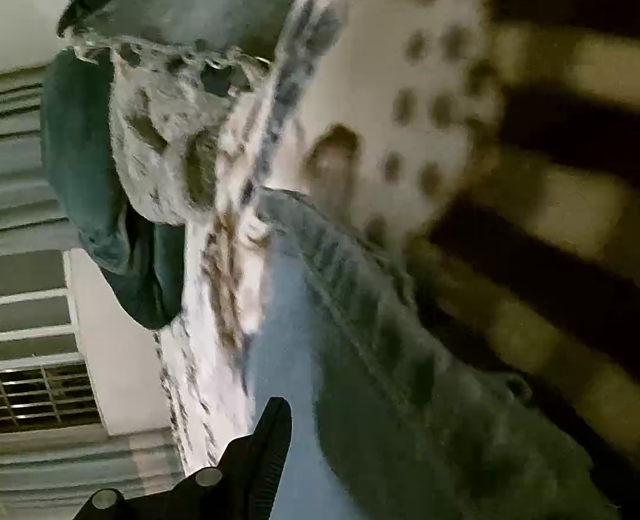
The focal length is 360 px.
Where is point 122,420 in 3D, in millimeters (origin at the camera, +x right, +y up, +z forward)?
(-1430, -1062, 2114)

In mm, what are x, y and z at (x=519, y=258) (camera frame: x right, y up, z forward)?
(46, 1, 76)

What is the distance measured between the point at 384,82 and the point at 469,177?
57mm

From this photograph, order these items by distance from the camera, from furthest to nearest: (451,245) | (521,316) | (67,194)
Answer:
(67,194)
(451,245)
(521,316)

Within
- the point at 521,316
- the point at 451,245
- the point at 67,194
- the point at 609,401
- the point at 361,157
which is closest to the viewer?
the point at 609,401

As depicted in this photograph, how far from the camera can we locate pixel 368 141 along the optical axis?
13.1cm

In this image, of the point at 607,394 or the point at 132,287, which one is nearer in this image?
the point at 607,394

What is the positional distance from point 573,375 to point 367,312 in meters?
0.07

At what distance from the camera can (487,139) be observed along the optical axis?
83 millimetres

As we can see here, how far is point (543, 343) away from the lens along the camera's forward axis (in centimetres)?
6.9

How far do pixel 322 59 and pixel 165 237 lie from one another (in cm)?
51.0

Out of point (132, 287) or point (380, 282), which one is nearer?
point (380, 282)

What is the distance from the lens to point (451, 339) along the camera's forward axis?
0.09 m

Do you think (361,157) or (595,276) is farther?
(361,157)

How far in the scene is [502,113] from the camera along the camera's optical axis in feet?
0.26

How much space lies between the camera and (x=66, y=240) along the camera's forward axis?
5.091 feet

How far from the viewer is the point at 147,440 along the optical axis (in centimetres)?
213.7

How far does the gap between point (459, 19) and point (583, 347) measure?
97 mm

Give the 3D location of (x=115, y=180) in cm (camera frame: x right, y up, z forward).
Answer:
(-31.8, 13.3, 49.6)

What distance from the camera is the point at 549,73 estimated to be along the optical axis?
65mm

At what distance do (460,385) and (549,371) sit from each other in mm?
23

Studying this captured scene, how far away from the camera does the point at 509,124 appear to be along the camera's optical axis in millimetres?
77

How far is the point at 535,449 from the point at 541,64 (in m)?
0.09
